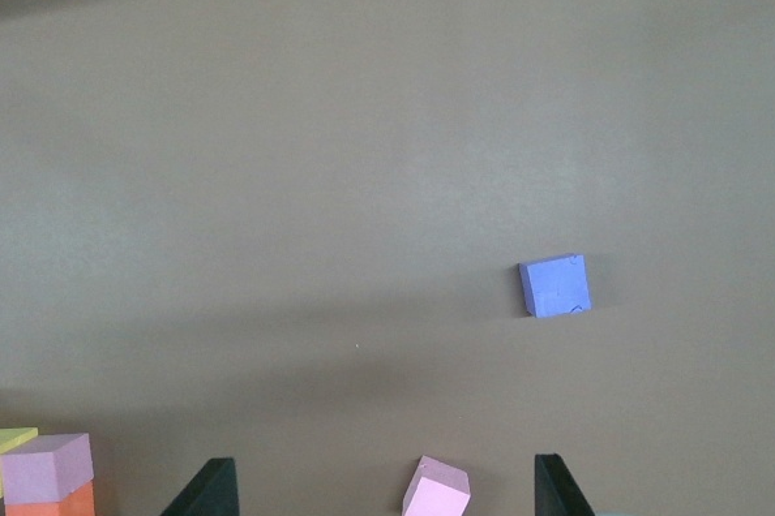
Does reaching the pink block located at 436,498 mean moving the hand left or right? right
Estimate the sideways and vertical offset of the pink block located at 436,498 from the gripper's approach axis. right 1.3in; down 9.1in
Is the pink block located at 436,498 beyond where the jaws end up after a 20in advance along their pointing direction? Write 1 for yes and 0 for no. 0
